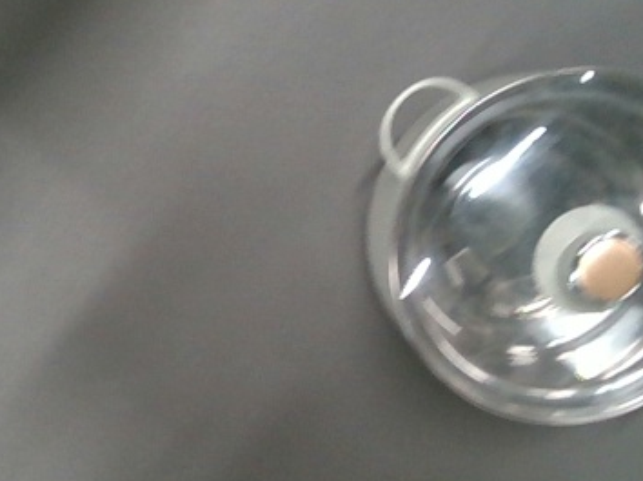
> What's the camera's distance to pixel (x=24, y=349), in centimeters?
60.2 centimetres.
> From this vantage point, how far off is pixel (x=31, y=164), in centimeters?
58.1 centimetres.
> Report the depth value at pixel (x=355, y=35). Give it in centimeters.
58.5 centimetres.
